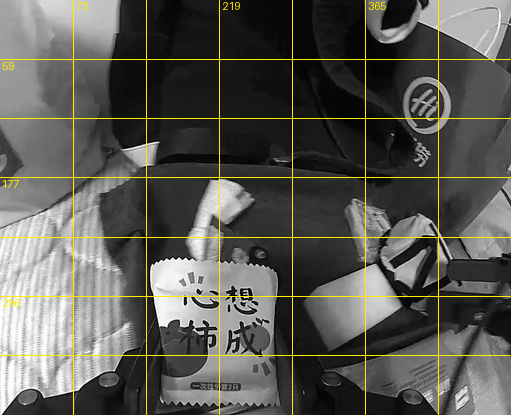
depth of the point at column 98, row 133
Close to 28 cm.

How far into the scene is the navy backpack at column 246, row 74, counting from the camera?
Maybe 31 cm.

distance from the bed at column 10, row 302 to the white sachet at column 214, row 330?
Looks like 21 cm.

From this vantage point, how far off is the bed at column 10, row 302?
It's 16 cm away.

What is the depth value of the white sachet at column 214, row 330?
Roughly 9 cm.

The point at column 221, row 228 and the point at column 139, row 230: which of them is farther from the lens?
Farther: the point at column 221, row 228

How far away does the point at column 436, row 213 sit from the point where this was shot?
I'd say 32 cm.

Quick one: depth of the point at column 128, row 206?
About 22 cm.

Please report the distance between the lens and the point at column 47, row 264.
Somewhere near 20 cm.

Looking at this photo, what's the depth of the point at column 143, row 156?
Depth: 28 cm.

